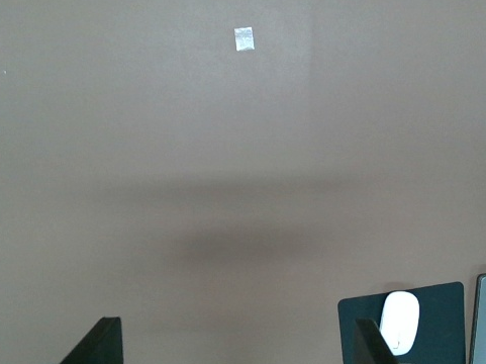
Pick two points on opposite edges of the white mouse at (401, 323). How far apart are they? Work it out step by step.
True span ≈ 6.0 cm
Edges: (381, 321), (417, 325)
Apparent span = √((417 − 381)² + (325 − 321)²) = 36 px
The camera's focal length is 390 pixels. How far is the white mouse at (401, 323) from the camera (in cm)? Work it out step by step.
Distance from the camera = focal length × true span / apparent span = 390 × 6.0 / 36 = 65.0 cm
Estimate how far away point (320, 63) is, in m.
0.550
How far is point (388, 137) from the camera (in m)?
0.576
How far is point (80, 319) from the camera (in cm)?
60.8
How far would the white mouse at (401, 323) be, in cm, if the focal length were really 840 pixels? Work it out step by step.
Distance from the camera = focal length × true span / apparent span = 840 × 6.0 / 36 = 140.0 cm
